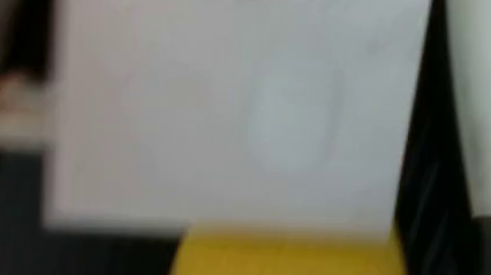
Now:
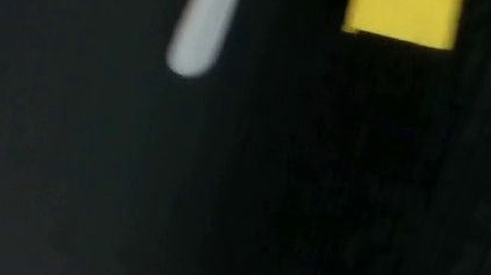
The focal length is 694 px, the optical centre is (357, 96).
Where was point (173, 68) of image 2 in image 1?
out of view
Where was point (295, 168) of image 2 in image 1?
out of view
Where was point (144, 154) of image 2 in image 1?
out of view
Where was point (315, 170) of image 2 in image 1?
out of view
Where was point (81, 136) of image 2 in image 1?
out of view
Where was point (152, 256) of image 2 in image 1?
out of view
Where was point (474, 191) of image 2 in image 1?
out of view
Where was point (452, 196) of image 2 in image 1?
out of view
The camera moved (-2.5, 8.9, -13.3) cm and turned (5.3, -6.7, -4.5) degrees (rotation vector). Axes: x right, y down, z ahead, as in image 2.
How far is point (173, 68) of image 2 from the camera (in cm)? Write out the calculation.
Same point in image 1: out of view, so can't triangulate
Depth: about 28.9 cm
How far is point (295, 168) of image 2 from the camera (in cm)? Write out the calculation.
Same point in image 1: out of view, so can't triangulate
Depth: about 29.4 cm
